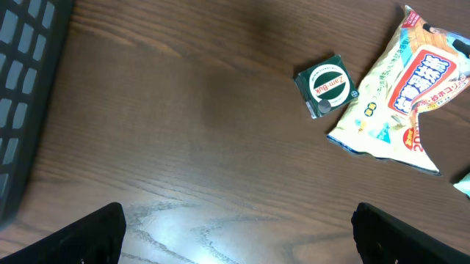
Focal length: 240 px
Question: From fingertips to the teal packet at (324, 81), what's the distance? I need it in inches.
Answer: 10.2 inches

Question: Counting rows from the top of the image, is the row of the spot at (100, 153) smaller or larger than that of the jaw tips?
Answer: smaller

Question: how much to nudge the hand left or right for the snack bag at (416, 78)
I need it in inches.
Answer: right by 8.5 inches

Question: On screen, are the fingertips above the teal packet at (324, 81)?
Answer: no

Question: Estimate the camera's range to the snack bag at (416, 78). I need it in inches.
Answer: 11.2 inches

